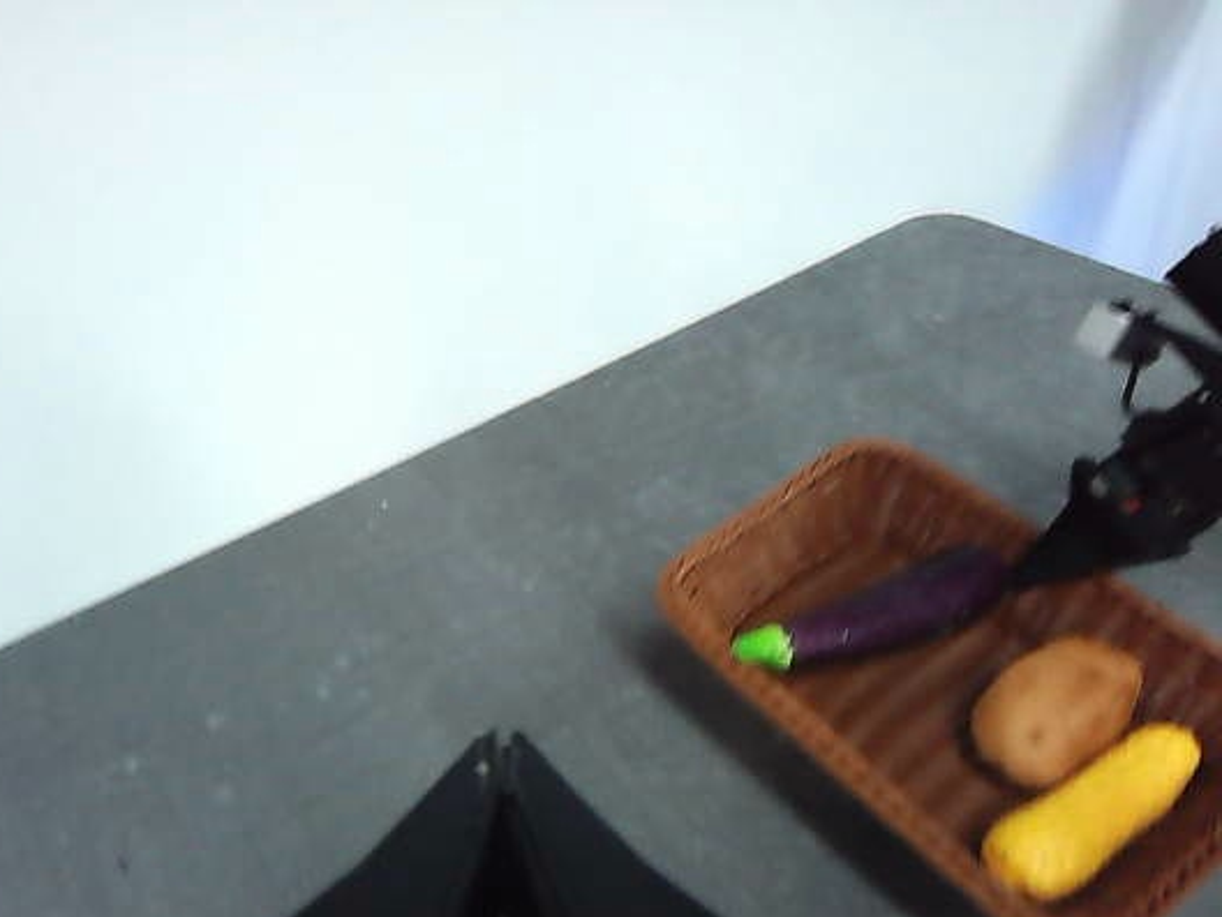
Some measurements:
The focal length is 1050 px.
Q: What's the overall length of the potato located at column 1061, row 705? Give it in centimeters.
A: 10.1
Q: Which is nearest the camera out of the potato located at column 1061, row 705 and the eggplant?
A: potato
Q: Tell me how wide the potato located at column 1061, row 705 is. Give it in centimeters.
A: 6.7
